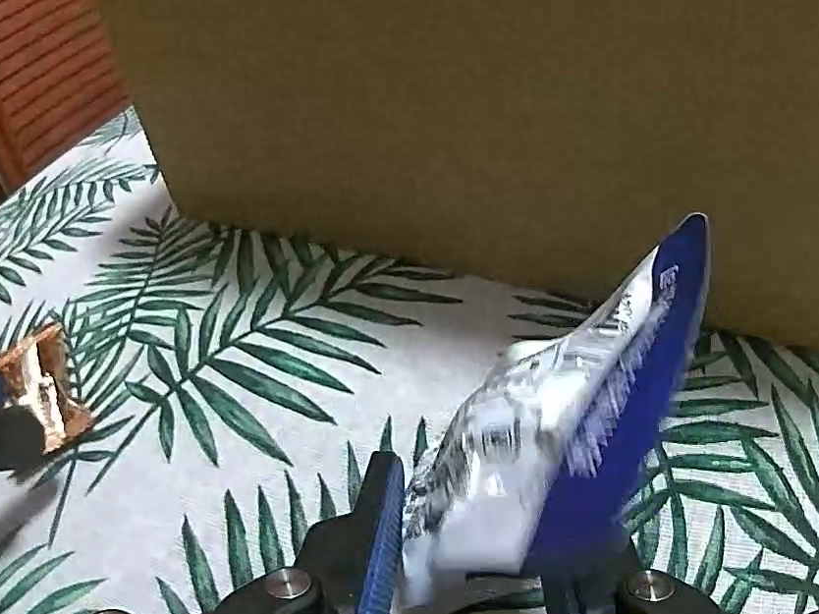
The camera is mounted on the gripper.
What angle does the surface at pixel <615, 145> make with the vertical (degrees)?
3
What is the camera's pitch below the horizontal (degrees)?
42
